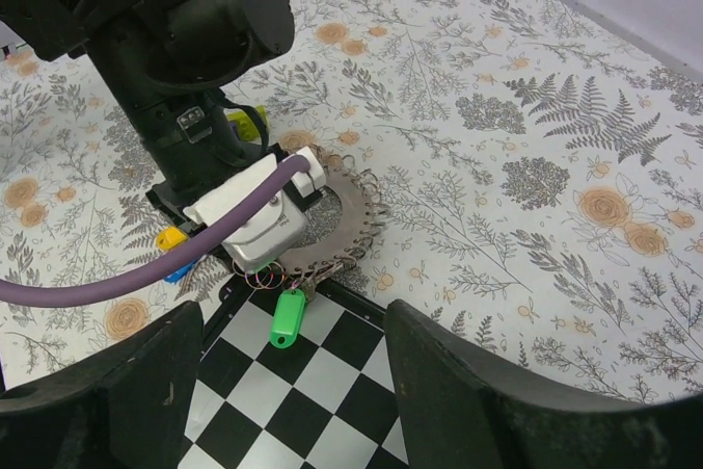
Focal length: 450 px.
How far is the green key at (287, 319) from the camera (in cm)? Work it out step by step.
Actual span ≈ 4.6 cm
Edges: (281, 347), (294, 289)
Apparent span = √((294 − 281)² + (347 − 289)²) = 59 px
Distance from the camera = focal length × actual span / apparent span = 450 × 4.6 / 59 = 35.1 cm
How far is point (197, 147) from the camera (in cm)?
28.0
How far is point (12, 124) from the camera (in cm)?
54.5
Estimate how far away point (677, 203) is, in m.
0.38
